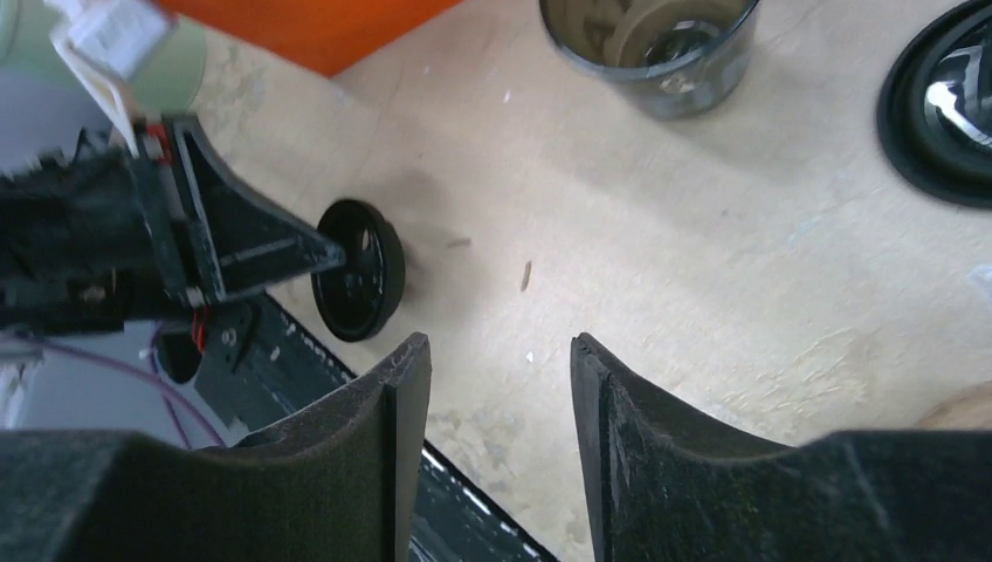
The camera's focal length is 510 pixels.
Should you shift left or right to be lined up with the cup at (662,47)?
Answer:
Hmm, right.
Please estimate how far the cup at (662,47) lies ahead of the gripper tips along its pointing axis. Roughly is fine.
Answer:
Close to 8 inches.
